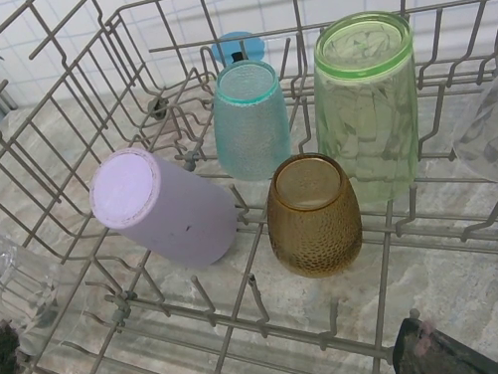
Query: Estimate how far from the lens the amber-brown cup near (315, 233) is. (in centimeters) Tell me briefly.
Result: The distance between the lens and the amber-brown cup near (315, 233) is 26.3 centimeters.
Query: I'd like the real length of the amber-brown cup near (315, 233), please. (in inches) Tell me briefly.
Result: The true length of the amber-brown cup near (315, 233), not its pixel size, is 3.6 inches.
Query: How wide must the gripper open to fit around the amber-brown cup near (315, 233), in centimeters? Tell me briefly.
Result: Side to side, the width of the amber-brown cup near (315, 233) is about 6.4 centimeters.
